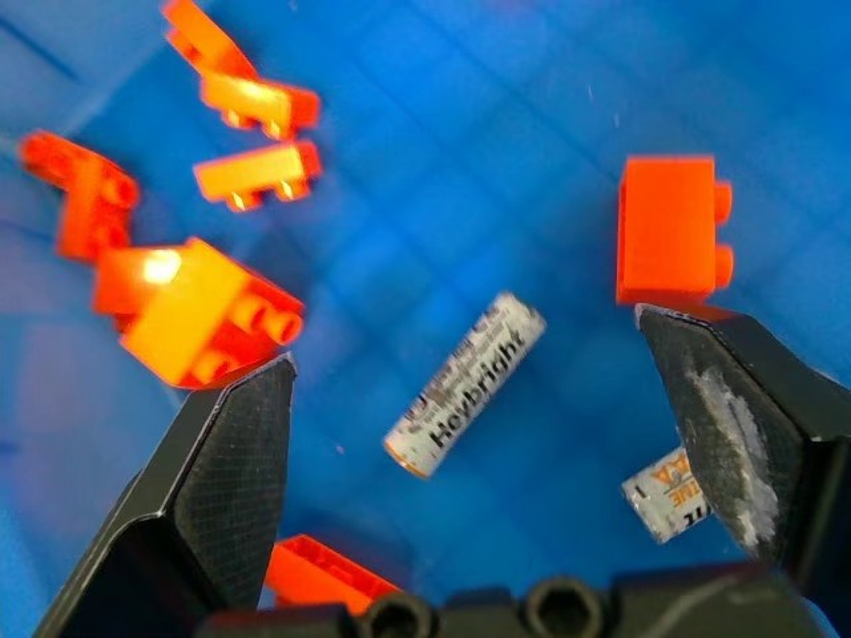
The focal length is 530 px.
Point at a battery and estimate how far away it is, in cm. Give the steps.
Location: (420, 439)
Edges: (401, 464), (526, 306)
Apparent span = √((526 - 401)² + (464 - 306)²) = 201 px
Physical span ≈ 4.8 cm
Distance = focal length · physical span / apparent span = 530 · 4.8 / 201 = 12.7 cm
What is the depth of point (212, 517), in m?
0.068
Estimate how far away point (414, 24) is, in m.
0.166
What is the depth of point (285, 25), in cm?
17.1
